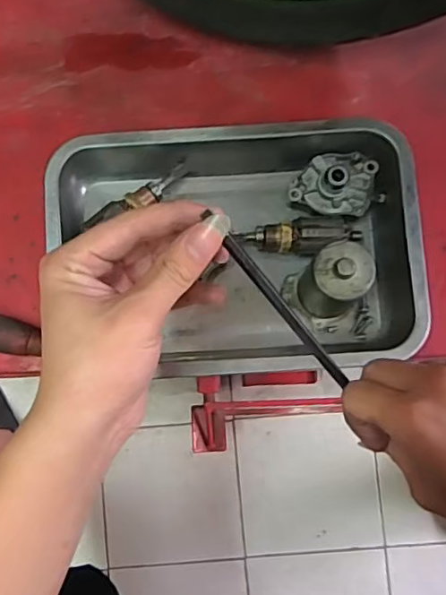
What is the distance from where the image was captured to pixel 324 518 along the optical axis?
0.788 meters

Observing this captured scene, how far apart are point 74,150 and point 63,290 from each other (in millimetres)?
252

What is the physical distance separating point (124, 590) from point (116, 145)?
0.605 meters

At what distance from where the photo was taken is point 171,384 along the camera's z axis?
2.651 feet

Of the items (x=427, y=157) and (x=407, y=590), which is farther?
(x=407, y=590)

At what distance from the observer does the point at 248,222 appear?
1.716 ft

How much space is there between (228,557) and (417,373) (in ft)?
1.848

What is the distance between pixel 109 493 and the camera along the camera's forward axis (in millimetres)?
768

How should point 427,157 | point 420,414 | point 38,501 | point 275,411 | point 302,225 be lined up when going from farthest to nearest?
point 275,411 → point 427,157 → point 302,225 → point 420,414 → point 38,501

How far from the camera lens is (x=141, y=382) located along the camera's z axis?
26.2 cm

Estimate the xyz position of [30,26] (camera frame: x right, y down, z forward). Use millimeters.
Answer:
(-190, -258, 557)

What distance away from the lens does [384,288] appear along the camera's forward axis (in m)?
0.510

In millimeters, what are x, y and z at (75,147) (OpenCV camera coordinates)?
(-128, -125, 482)

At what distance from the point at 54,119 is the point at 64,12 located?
110 millimetres

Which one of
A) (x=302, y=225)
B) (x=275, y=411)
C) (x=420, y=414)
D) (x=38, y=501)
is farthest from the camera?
(x=275, y=411)

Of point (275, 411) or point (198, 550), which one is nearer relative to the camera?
point (275, 411)

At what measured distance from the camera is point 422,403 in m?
0.295

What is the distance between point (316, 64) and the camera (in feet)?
1.877

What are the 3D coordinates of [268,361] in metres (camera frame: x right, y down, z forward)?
(0.035, 0.055, 0.458)

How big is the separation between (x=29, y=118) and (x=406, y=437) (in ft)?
1.445

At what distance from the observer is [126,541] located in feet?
2.482

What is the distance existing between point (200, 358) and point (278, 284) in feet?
0.369

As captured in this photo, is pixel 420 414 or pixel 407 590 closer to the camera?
pixel 420 414
